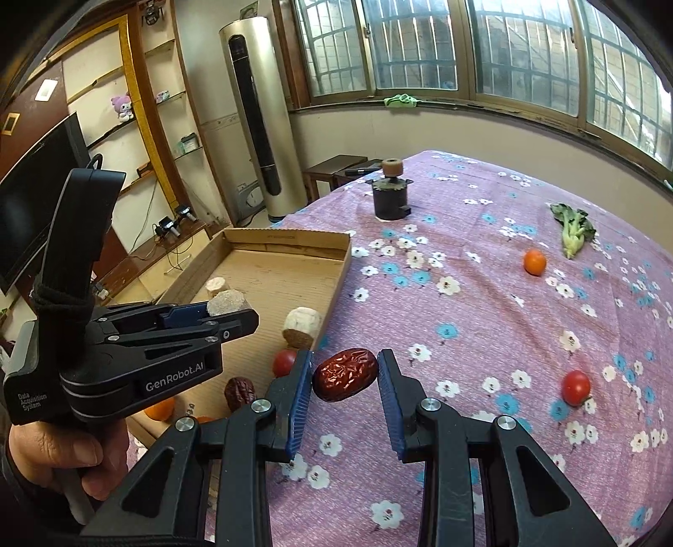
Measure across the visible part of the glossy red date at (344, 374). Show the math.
Real size ≈ 2.1 cm
Edge pixels: (334, 354), (354, 395)
Size in pixels = √((354 - 334)² + (395 - 354)²) = 46 px
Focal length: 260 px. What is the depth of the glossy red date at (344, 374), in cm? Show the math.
Depth = focal length × real size / size in pixels = 260 × 2.1 / 46 = 11.9 cm
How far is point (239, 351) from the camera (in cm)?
24.5
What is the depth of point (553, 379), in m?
0.17
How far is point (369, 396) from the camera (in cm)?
20.6
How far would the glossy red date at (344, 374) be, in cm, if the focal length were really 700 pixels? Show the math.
Depth = focal length × real size / size in pixels = 700 × 2.1 / 46 = 32.0 cm
